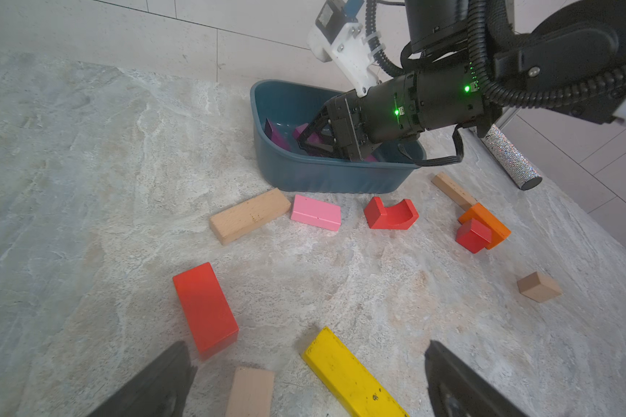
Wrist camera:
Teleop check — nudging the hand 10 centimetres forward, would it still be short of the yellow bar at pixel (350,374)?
No.

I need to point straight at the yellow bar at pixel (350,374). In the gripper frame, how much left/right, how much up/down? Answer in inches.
1.2 inches right; 4.6 inches down.

